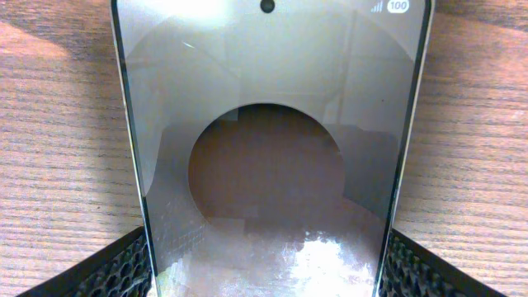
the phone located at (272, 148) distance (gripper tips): 0.04 meters.
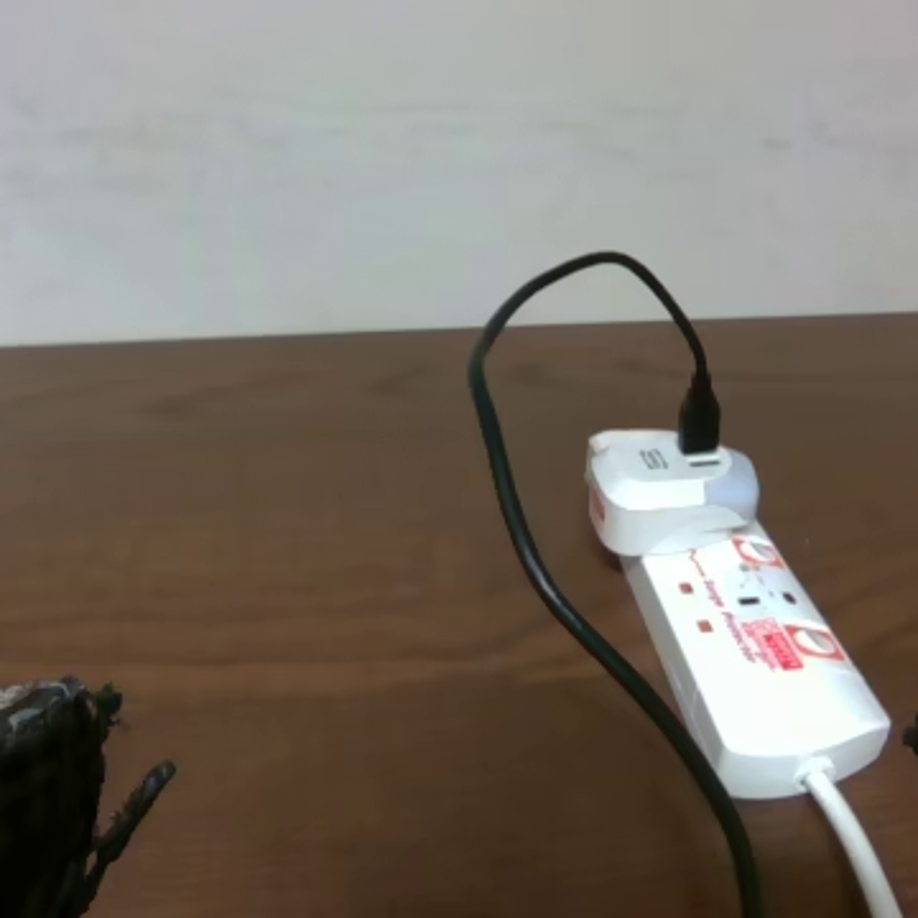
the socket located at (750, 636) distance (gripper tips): 0.24 meters.
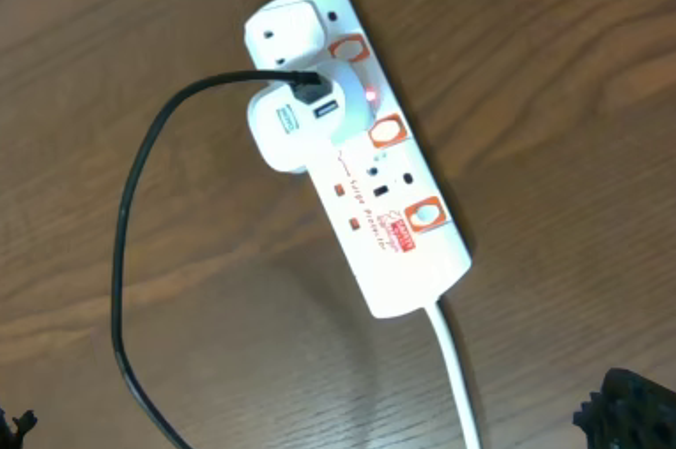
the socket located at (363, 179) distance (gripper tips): 0.26 meters.
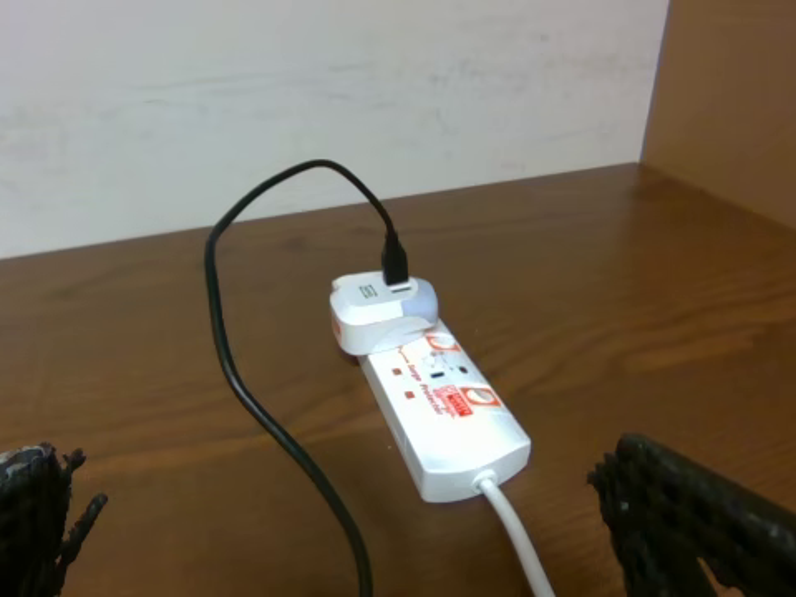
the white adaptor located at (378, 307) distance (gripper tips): 0.26 meters.
